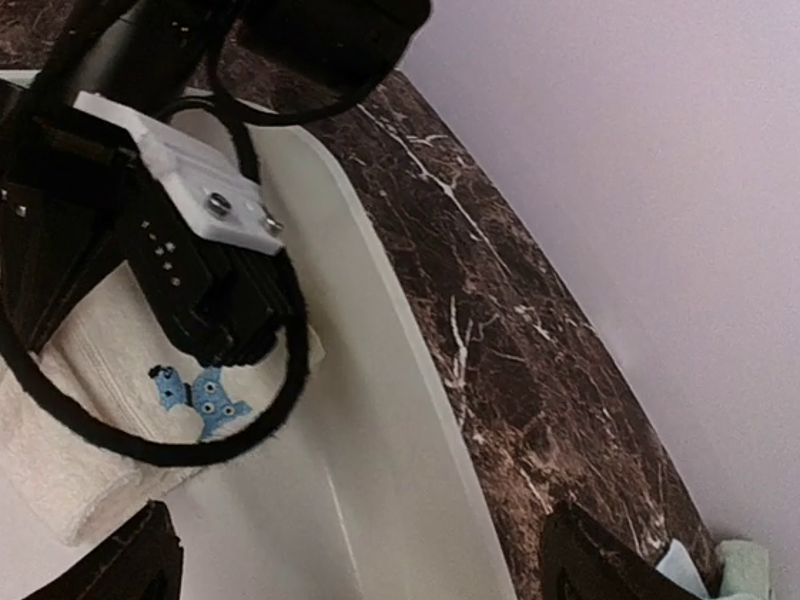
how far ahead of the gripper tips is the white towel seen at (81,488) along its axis 4.6 centimetres.
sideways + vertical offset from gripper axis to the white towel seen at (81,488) Left 10.8 centimetres, then down 5.1 centimetres.
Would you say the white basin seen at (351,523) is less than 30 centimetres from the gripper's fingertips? Yes.
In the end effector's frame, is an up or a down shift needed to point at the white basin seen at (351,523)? Down.
